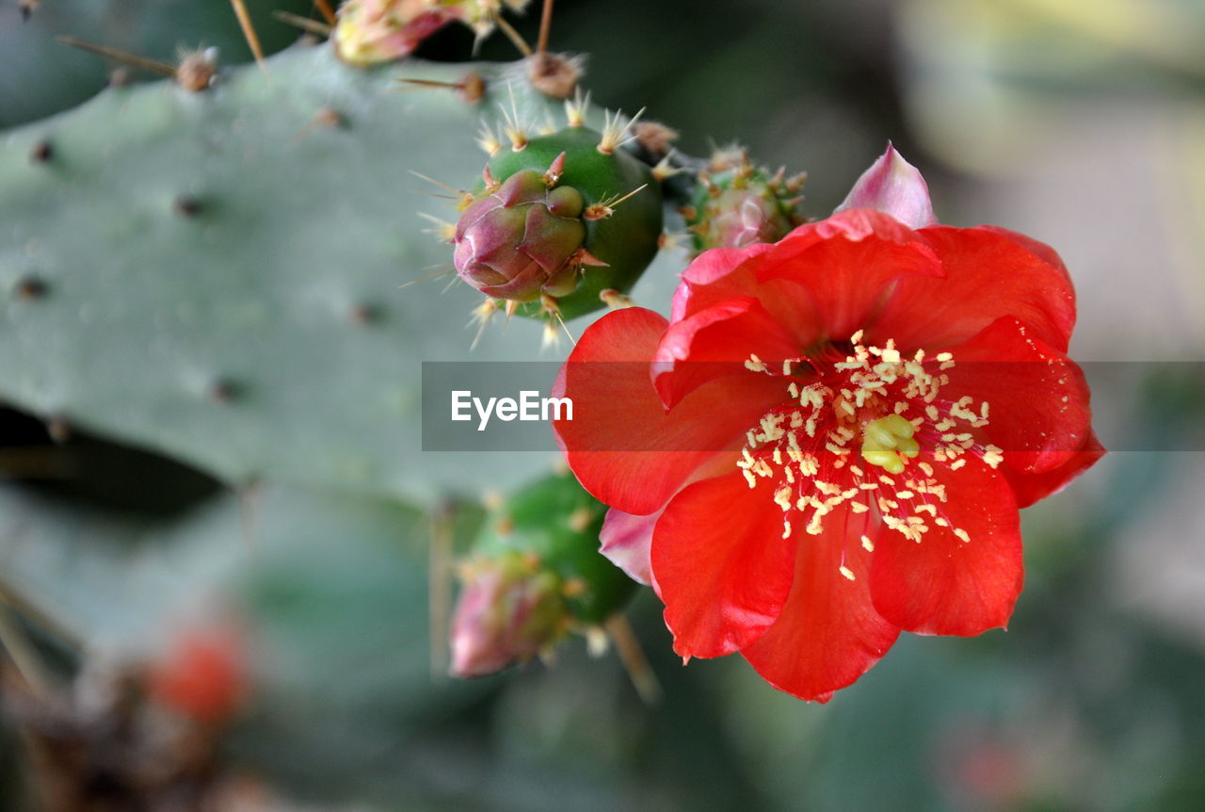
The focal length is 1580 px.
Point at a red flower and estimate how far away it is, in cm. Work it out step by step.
Location: (835, 433)
Edge pixels: (623, 563), (1071, 288)
Size in pixels = √((1071 - 623)² + (563 - 288)²) = 526 px
Actual size ≈ 5.9 cm
Distance = focal length × actual size / size in pixels = 1580 × 5.9 / 526 = 17.7 cm
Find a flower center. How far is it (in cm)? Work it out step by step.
Location: (866, 425)
Edge pixels: (746, 444), (999, 449)
Size in pixels = √((999 - 746)² + (449 - 444)²) = 253 px
Actual size ≈ 2.9 cm
Distance = focal length × actual size / size in pixels = 1580 × 2.9 / 253 = 18.1 cm
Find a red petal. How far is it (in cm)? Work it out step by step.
Location: (637, 416)
Edge pixels: (555, 392), (741, 441)
Size in pixels = √((741 - 555)² + (441 - 392)²) = 192 px
Actual size ≈ 2.1 cm
Distance = focal length × actual size / size in pixels = 1580 × 2.1 / 192 = 17.3 cm
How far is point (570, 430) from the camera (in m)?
0.17
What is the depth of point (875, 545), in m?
0.18
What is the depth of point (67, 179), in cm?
23.1
